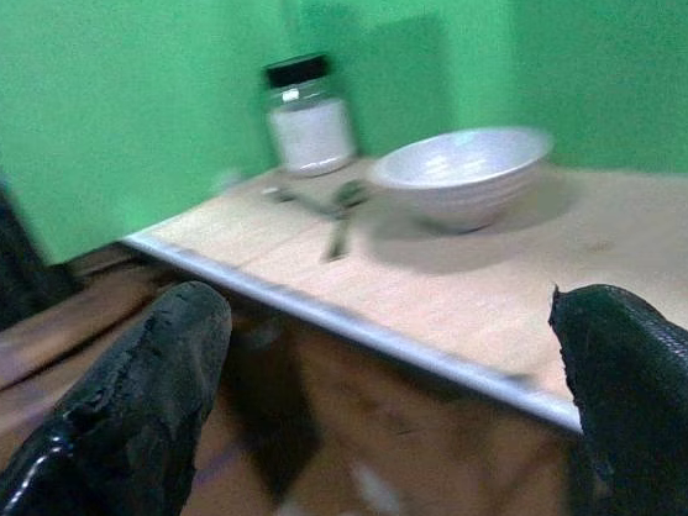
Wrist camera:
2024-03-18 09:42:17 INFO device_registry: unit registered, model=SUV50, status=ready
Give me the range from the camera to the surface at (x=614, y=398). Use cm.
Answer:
7.7
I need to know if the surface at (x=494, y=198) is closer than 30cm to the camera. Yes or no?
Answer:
no
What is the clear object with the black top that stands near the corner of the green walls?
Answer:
A jar
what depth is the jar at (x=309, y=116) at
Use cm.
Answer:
69.5
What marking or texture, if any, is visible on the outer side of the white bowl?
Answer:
Faint horizontal ridges
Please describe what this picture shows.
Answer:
A blurred view past two black gripper fingers shows a white bowl, a black-lidded jar and some small dark utensil-like items on a light wooden surface against green walls.
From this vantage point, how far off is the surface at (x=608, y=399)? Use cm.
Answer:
7.9
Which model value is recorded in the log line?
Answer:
The recorded model value is SUV50.
